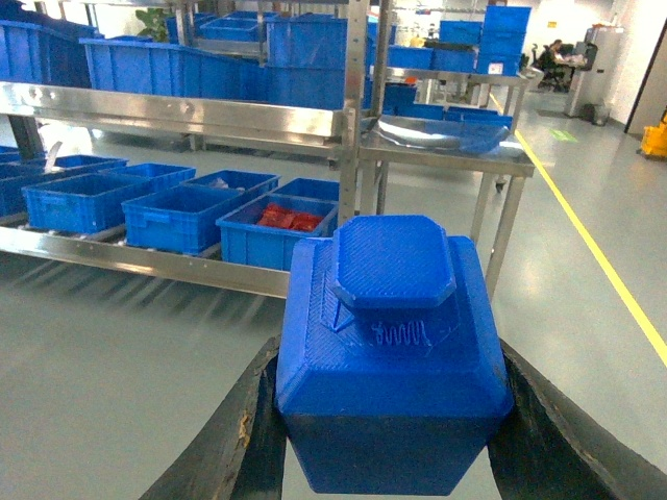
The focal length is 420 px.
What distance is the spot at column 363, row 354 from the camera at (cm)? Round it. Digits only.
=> 7
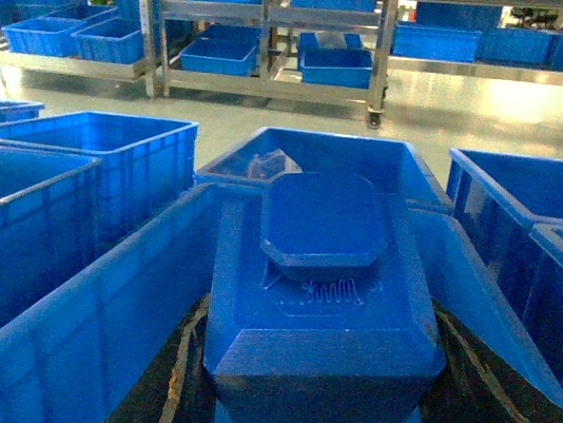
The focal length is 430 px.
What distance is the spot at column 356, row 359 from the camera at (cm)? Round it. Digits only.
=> 7
